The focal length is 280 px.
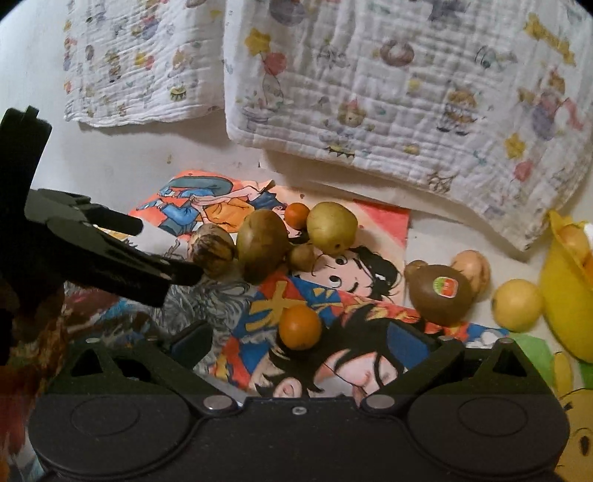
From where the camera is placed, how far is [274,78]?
0.251 m

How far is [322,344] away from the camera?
0.725 ft

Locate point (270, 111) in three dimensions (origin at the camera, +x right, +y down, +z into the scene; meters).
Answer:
(-0.032, -0.157, 0.271)

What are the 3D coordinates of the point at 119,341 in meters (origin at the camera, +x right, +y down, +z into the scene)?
(-0.154, 0.073, 0.192)

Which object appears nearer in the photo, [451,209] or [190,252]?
[190,252]

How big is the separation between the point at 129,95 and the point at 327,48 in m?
0.363

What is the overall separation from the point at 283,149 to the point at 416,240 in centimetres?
20.3

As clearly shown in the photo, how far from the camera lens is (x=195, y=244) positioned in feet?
0.797

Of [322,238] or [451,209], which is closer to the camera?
[322,238]

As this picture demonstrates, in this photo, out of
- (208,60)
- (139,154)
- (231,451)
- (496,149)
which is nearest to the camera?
(231,451)

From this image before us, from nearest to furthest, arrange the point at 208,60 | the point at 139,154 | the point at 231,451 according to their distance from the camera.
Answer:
the point at 231,451
the point at 208,60
the point at 139,154

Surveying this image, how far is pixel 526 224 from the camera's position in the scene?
0.866 feet

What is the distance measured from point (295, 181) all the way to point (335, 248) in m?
0.141

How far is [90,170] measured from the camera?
53.9 centimetres

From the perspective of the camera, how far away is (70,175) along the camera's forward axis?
1.934 ft

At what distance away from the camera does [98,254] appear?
0.117 metres

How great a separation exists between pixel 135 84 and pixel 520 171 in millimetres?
583

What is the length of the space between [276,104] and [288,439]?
0.985ft

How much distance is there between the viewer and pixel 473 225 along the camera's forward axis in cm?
32.2

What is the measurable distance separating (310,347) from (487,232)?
28.9 cm

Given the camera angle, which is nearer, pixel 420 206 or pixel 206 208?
pixel 420 206

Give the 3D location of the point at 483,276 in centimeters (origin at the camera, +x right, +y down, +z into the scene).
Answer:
(18.8, 2.1, 23.7)

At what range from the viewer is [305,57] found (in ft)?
0.790
